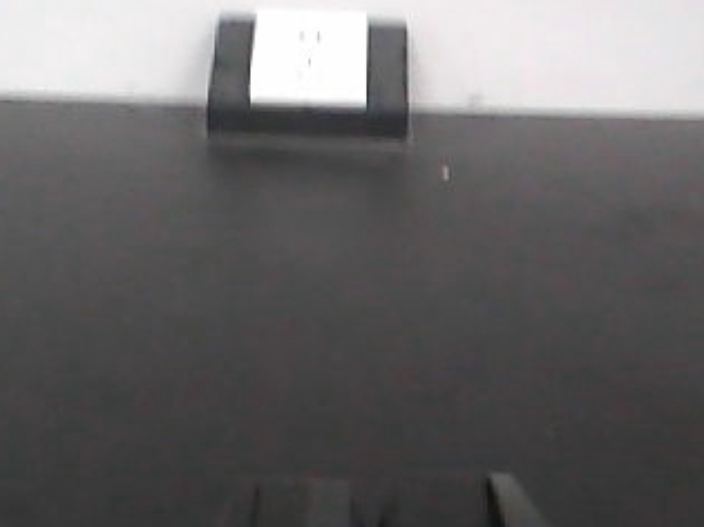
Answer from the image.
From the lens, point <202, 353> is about 50.7 cm away.
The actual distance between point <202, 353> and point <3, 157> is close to 31.0 cm.
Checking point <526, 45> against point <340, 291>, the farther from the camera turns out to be point <526, 45>.
